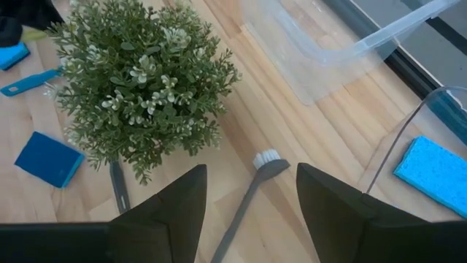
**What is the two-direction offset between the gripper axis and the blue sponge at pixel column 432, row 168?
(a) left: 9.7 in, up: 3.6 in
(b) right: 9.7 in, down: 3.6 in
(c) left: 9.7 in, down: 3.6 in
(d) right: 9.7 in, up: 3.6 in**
b

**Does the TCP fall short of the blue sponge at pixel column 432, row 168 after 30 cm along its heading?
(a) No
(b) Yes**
a

